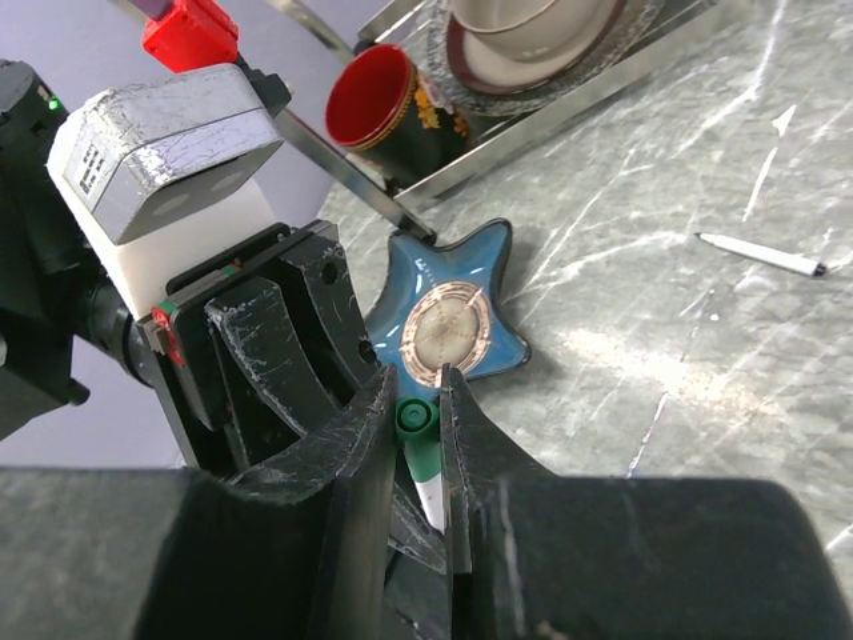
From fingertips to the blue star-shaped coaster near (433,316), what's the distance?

Estimated at 0.369 m.

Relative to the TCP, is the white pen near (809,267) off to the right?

Yes.

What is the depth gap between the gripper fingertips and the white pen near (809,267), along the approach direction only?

0.168 m in the pointing direction.

